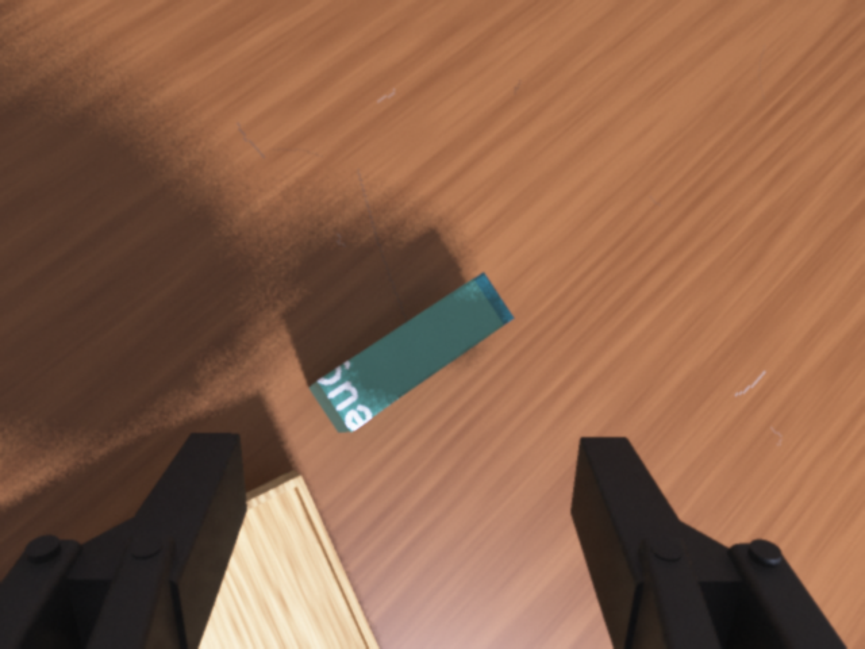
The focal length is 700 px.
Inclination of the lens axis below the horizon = 72 deg
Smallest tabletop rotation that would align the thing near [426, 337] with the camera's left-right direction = 35 deg
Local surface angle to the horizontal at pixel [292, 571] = 0 deg
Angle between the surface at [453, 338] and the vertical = 90 deg
